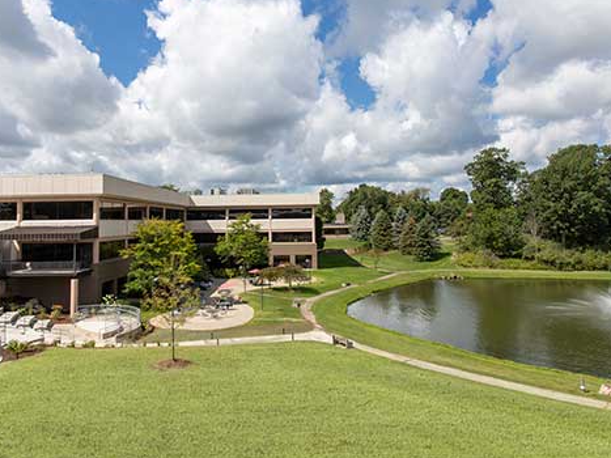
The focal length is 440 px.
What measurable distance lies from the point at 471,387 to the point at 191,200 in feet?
143

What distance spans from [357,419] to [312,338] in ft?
37.3

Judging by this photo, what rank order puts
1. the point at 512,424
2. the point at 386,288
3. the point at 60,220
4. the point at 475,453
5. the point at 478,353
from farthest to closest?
1. the point at 386,288
2. the point at 60,220
3. the point at 478,353
4. the point at 512,424
5. the point at 475,453

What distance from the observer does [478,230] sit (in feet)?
222

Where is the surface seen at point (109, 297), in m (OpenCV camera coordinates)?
(-13.61, 4.70, 30.19)

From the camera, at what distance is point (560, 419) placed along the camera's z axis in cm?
1405

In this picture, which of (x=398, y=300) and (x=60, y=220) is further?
(x=398, y=300)

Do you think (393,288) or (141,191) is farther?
(393,288)

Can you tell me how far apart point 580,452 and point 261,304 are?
80.9ft

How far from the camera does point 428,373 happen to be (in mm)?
18886

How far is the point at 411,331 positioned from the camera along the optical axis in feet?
101

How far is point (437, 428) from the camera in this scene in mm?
12617

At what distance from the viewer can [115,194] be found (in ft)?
107

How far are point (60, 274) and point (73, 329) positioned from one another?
5586 mm

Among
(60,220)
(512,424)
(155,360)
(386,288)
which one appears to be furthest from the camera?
(386,288)

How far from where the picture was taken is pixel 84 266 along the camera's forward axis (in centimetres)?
3091

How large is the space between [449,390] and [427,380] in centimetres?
128

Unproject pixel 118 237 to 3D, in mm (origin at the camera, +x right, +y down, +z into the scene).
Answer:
(-15188, 653, 35039)

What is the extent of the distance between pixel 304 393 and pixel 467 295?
113 feet

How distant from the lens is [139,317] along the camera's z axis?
26.3m

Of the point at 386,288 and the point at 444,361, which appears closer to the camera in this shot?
the point at 444,361

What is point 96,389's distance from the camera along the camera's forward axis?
14.7m

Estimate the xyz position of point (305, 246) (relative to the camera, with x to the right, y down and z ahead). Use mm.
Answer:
(-156, 2098, 55479)
